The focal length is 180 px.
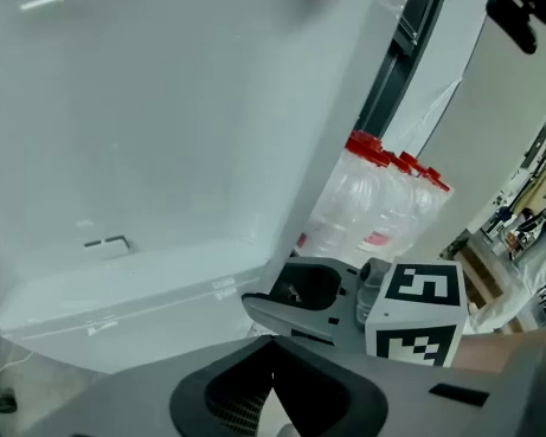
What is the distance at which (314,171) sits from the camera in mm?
115

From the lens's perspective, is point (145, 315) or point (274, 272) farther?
point (274, 272)

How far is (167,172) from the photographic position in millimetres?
92

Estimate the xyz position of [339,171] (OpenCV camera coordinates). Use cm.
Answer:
(14.7, -10.8, 39.0)

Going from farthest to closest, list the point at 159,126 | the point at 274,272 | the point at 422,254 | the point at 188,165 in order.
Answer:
the point at 422,254 → the point at 274,272 → the point at 188,165 → the point at 159,126

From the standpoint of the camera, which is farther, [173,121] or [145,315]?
[145,315]

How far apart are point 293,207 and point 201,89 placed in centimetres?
9.0

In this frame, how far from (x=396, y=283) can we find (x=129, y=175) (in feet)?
0.62

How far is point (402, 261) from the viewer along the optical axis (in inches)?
5.40

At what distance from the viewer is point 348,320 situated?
12.8 centimetres

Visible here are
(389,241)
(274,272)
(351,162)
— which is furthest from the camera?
(389,241)

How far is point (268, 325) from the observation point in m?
0.15

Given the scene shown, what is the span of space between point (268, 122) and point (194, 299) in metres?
0.14

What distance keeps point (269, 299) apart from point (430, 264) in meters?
0.15

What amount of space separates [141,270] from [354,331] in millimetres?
173

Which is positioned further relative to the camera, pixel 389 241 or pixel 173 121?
pixel 389 241

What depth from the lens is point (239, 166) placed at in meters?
0.11

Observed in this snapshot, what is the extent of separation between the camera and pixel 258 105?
89 millimetres

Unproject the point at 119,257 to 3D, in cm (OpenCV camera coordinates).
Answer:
(-11.5, 2.5, 10.6)

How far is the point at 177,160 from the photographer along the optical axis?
0.298 feet

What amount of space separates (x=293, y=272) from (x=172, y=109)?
0.20 metres

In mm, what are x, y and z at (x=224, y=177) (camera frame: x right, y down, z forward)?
(-30, -27, 111)

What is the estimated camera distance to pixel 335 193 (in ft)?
1.33
